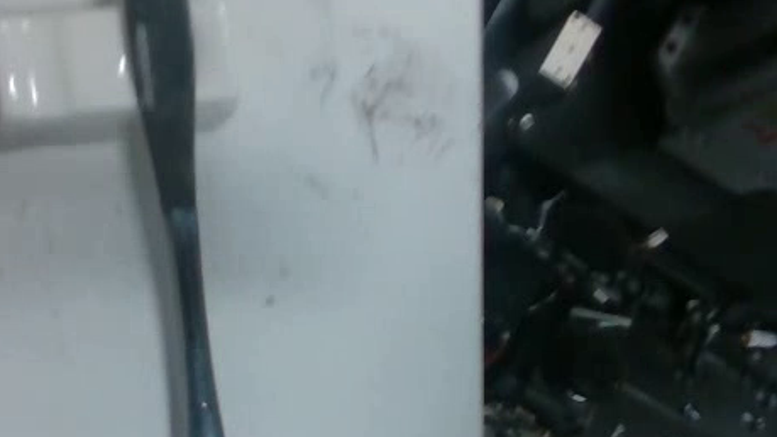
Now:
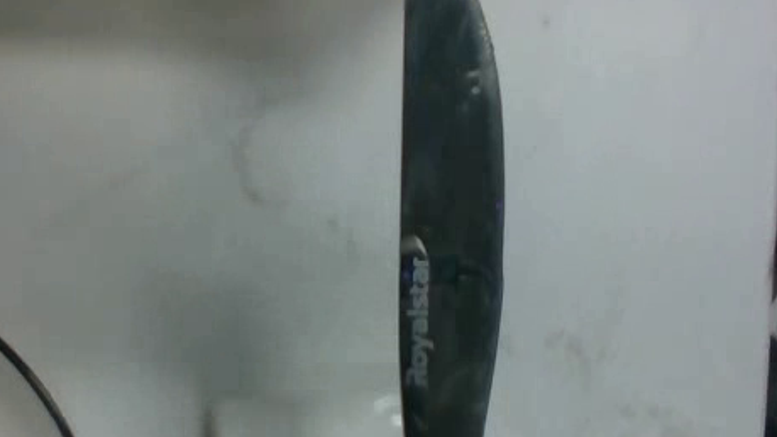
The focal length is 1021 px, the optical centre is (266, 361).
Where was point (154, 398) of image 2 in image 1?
out of view
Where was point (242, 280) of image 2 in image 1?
out of view
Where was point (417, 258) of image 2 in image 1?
out of view
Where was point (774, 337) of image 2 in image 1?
[555, 82]
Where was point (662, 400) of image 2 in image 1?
[393, 18]
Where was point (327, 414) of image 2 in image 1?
[91, 30]
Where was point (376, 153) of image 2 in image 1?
out of view
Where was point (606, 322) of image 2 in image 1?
out of view
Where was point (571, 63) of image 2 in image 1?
out of view
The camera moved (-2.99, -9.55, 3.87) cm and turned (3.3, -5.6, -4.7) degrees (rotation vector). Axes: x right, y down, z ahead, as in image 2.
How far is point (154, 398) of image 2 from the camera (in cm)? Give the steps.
In image 1: out of view, so can't triangulate
Estimated depth ≈ 27.9 cm
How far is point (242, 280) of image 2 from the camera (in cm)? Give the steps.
In image 1: out of view, so can't triangulate
Estimated depth ≈ 28.1 cm
